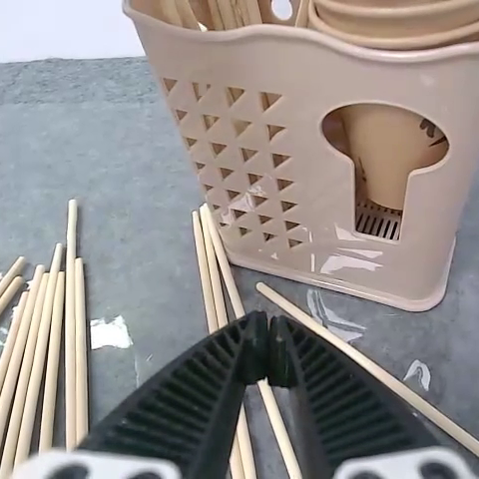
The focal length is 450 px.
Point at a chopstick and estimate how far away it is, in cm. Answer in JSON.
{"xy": [270, 404], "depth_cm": 22.7}
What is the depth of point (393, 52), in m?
0.138
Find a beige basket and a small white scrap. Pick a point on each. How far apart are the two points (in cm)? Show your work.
Beige basket: at (295, 222), depth ~ 23.1 cm
Small white scrap: at (419, 369), depth ~ 23.3 cm
Gap in the image plane ~ 10.0 cm
Depth gap = 23.3 - 23.1 = 0.2 cm
Distance = sqrt(gap in the image plane**2 + depth gap**2) = sqrt(10.0**2 + 0.2**2) = 10.0 cm
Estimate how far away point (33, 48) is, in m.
0.477
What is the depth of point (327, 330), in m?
0.249
